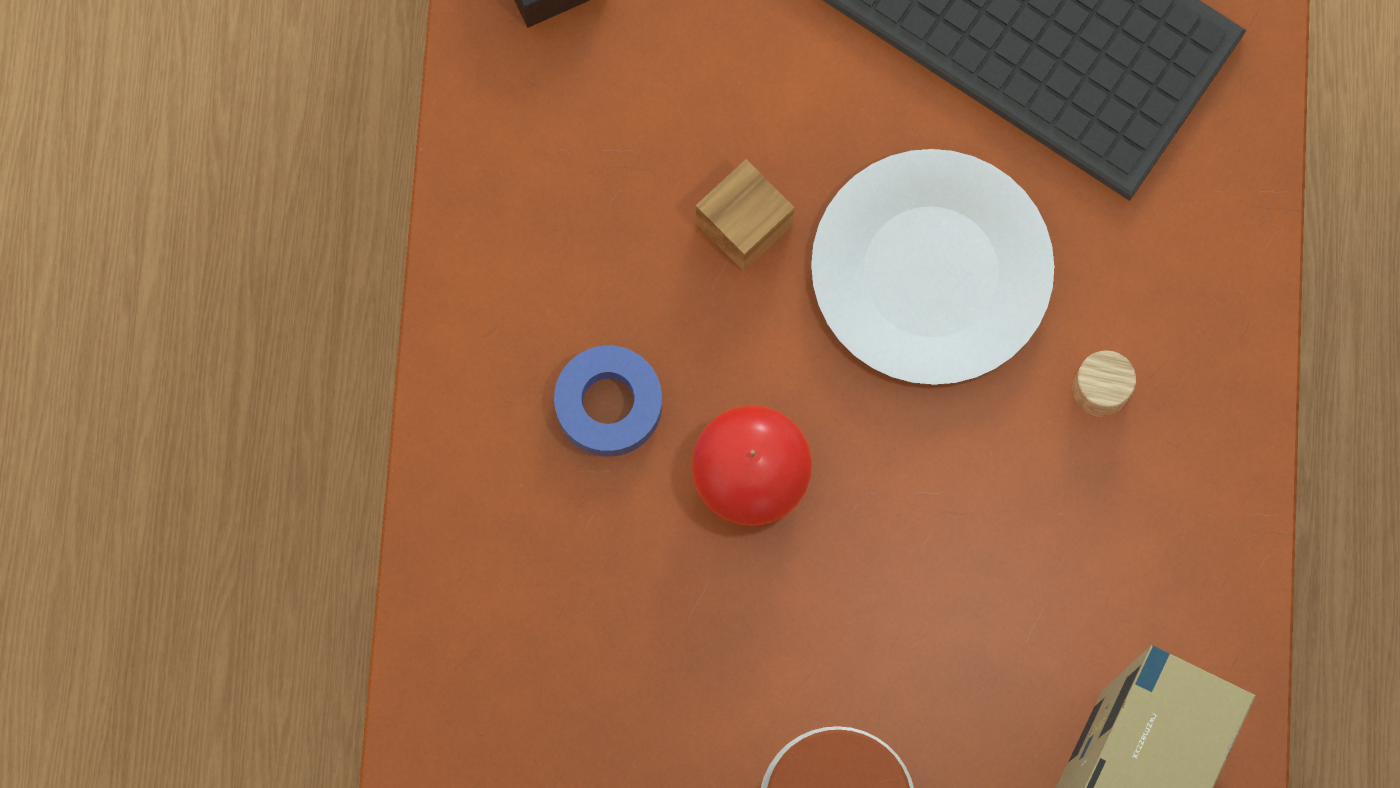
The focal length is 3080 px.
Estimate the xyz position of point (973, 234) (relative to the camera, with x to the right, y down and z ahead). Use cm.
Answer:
(16.8, -9.8, 189.0)

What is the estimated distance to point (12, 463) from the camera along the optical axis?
2.540m

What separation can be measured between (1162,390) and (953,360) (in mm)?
130

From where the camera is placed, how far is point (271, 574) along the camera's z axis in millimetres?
2520

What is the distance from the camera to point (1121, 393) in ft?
6.045

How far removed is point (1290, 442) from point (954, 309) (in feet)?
0.717

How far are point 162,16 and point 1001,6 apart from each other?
3.165 ft

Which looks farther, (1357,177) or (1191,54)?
(1357,177)

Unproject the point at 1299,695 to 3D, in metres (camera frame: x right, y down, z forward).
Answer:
(0.486, 0.244, 2.496)

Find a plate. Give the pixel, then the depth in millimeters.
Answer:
[932, 266], 1886 millimeters

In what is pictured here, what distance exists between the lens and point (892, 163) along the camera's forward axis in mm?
1886

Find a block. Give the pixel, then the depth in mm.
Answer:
(744, 214), 1854 mm

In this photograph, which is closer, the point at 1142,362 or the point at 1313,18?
the point at 1142,362

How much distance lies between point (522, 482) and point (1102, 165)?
40.5cm

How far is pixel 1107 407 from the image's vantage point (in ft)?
6.043

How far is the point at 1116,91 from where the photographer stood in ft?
6.218

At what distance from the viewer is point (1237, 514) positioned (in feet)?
6.094

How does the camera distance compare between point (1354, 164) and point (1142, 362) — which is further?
point (1354, 164)

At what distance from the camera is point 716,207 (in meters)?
1.855
